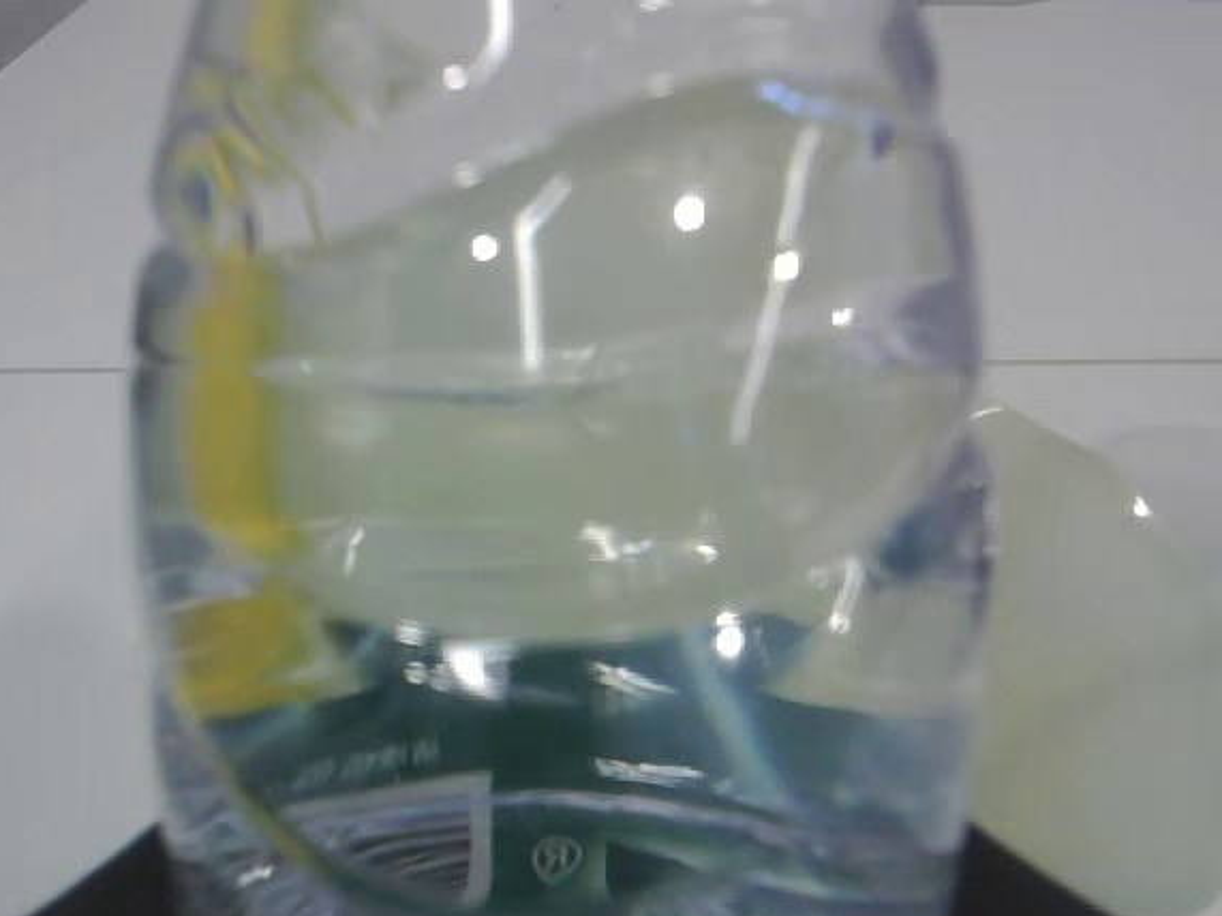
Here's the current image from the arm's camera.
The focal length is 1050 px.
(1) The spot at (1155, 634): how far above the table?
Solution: Roughly 0 mm
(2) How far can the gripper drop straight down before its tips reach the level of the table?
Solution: Roughly 111 mm
